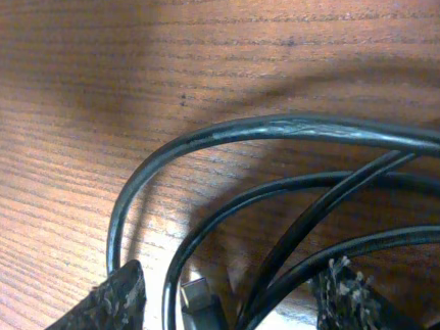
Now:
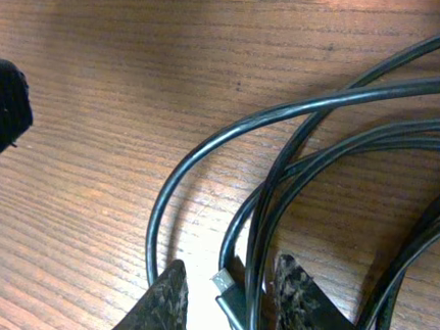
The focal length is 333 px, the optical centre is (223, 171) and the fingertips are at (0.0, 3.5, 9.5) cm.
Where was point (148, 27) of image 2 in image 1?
[78, 34]
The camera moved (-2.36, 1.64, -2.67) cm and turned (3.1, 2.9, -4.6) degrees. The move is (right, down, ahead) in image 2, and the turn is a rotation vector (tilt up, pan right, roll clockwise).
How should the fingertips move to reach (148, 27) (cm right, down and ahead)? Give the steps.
In image 1: (78, 34)
Lens distortion: small
With the camera's turn undone = (78, 34) rotated by (-3.1, -2.9, 4.6) degrees = (72, 40)
Disparity in x = 72 - 148 = -76 px
Pixels from centre = 72 - 223 = -151 px
Depth = (focal length · move right - pixels from centre · move ahead) / disparity = (333 · (-2.36) - (-151) · (-2.67)) / (-76) = (-785.88 - 403.17) / (-76) = -1189.05 / (-76) = 15.6 cm
Right of the camera = (x - centre x) · depth / focal length = (148 - 223) · 15.6 / 333 = -3.5 cm
Down from the camera = (y - centre y) · depth / focal length = (27 - 171) · 15.6 / 333 = -6.7 cm
From the fingertips = (right, down, depth) - fingertips = (-3.5, -6.7, 15.6) - (0.0, 3.5, 9.5) = (-3.5, -10.2, 6.1) cm
If I closed now, would that point be between the fingertips? no
